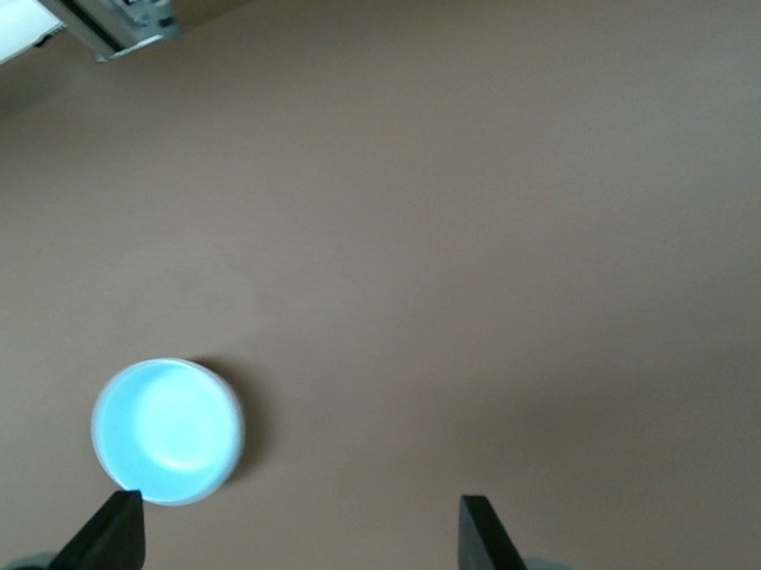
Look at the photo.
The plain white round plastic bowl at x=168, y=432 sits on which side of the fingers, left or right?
left

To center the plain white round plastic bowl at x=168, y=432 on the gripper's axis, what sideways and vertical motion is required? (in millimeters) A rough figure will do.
left 141, then down 87

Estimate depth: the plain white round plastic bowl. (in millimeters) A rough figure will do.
481

